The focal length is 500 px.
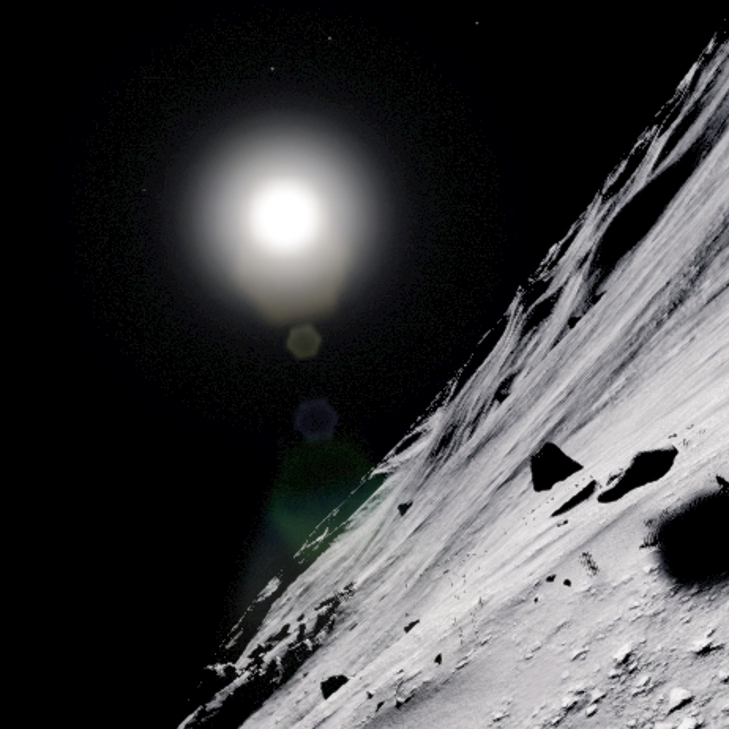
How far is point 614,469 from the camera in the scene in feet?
21.4

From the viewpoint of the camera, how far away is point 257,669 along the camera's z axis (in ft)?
124

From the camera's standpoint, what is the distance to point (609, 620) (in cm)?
241

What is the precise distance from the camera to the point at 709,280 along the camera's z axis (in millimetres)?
19483

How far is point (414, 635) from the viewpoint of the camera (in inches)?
202

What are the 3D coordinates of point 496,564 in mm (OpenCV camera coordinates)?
(1467, 2295, 5913)

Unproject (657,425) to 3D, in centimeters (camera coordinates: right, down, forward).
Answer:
(526, 114, 985)

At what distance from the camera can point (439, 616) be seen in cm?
516

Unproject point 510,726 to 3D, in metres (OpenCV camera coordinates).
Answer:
(0.61, 1.55, 2.20)

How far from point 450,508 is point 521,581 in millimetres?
32523

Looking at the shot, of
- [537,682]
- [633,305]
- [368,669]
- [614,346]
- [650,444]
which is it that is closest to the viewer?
[537,682]

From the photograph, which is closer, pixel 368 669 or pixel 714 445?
pixel 714 445

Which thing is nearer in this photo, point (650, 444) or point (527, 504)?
point (650, 444)

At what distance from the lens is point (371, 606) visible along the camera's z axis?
31.6 meters

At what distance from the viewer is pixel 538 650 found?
103 inches

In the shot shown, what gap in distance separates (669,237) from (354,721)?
39.7m

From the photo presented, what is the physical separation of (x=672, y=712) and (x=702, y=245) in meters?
27.8

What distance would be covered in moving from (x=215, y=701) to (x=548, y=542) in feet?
143

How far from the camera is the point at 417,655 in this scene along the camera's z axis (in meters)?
3.96

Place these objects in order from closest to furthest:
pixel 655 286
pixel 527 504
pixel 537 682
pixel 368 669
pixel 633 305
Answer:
1. pixel 537 682
2. pixel 368 669
3. pixel 527 504
4. pixel 655 286
5. pixel 633 305

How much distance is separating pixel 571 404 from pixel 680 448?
71.0 ft

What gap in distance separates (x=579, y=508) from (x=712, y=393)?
2435mm

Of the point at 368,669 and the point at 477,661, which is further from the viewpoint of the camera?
the point at 368,669
